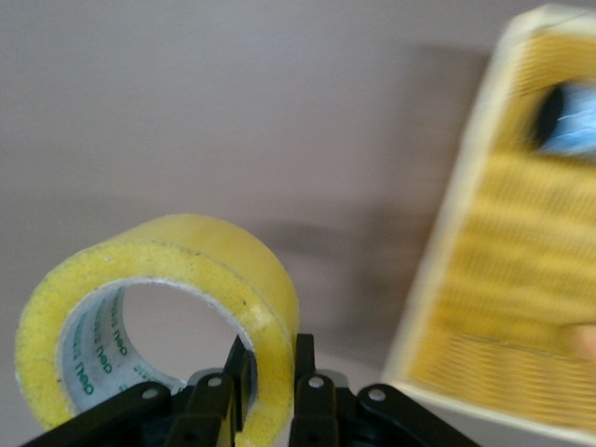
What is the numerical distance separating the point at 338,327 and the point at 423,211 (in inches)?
5.24

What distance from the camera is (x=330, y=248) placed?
0.323 metres

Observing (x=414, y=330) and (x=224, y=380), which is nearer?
(x=224, y=380)

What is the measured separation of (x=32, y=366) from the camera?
0.435 ft

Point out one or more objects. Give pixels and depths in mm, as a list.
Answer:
- tape (178, 278): 125 mm
- yellow basket (503, 278): 319 mm

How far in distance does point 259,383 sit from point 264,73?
0.238m

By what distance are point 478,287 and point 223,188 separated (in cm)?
24.3

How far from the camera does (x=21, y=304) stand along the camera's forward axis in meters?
0.363

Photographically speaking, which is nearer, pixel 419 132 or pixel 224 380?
pixel 224 380

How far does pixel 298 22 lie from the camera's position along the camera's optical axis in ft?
0.908

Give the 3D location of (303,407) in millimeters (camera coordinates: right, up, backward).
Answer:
(1, -53, -104)

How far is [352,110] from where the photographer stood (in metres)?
0.291

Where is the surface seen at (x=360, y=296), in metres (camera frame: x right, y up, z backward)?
(0.056, -0.066, -0.333)

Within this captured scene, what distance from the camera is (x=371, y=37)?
27.5 centimetres

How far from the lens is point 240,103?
0.296 m

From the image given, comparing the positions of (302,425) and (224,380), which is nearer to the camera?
(302,425)

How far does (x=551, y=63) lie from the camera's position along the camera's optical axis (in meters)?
0.234

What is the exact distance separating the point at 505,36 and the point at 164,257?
0.288 meters
